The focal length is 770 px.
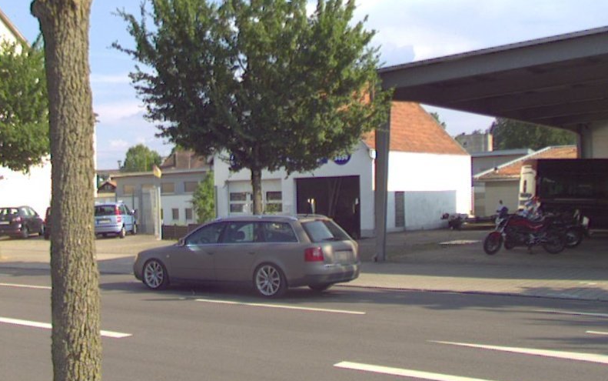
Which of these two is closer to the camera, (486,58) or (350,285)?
(350,285)

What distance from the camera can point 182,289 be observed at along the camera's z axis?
47.2 ft

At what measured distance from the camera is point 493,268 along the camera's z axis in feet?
60.9

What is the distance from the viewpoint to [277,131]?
1759 cm

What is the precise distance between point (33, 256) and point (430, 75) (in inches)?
609

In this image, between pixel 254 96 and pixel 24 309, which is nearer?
pixel 24 309

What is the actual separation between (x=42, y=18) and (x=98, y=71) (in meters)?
0.32

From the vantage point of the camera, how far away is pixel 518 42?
59.8 ft

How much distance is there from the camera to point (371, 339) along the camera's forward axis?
9.16 m

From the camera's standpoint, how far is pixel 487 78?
2279 cm

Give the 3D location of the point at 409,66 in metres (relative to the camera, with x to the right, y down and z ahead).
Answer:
(2.49, -2.94, 19.59)

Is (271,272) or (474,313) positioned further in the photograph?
(271,272)

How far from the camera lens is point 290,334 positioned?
9.47m

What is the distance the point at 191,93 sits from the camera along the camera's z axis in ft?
61.0

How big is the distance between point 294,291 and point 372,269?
4.37ft

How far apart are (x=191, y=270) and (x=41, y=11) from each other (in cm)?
1139

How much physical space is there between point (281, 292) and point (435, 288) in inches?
129

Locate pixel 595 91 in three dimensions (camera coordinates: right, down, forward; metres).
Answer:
(8.76, -2.94, 25.40)

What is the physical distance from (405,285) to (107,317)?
6.69 metres

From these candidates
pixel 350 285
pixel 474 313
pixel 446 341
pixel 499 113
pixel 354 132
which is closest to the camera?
pixel 446 341

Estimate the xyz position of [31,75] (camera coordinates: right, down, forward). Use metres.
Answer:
(-8.64, -3.56, 23.36)

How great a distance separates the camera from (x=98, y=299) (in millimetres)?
13697

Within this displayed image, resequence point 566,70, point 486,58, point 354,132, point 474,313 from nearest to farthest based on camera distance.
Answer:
point 474,313 < point 354,132 < point 486,58 < point 566,70
